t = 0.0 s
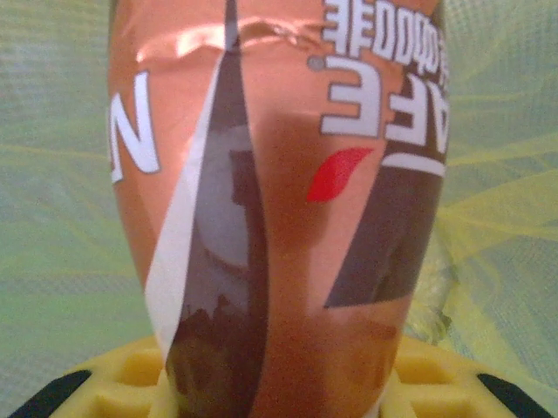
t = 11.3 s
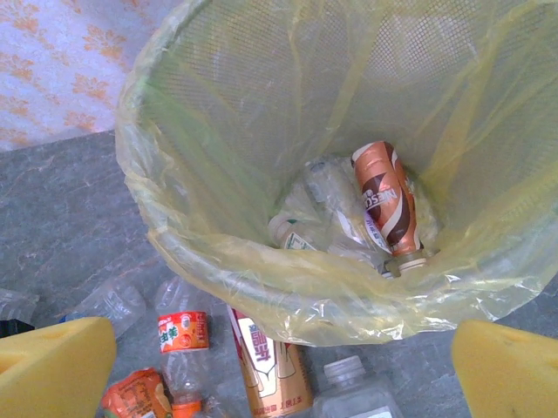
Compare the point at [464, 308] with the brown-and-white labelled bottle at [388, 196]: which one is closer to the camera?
point at [464, 308]

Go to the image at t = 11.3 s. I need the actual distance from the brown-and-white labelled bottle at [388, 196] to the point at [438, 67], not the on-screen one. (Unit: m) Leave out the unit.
0.148

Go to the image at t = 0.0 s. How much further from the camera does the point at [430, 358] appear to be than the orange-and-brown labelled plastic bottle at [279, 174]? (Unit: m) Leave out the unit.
0.024

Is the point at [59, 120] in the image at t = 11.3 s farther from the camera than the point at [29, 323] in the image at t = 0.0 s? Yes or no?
yes

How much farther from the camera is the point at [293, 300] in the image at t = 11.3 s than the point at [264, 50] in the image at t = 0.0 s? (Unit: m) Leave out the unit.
0.102

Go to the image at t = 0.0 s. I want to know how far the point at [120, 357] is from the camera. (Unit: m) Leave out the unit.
0.067

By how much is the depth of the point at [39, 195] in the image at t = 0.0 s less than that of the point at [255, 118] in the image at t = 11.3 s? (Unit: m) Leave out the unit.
0.231

